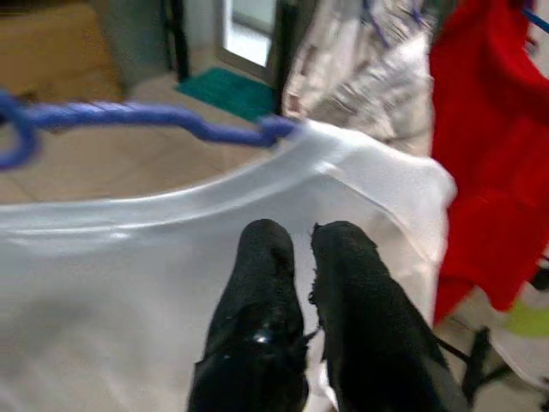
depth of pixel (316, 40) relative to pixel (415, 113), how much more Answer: Roughly 205 millimetres.
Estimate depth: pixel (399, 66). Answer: Roughly 424 millimetres.
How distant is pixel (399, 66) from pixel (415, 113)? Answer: Roughly 62 millimetres.
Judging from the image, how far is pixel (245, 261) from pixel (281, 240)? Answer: Roughly 12 millimetres.
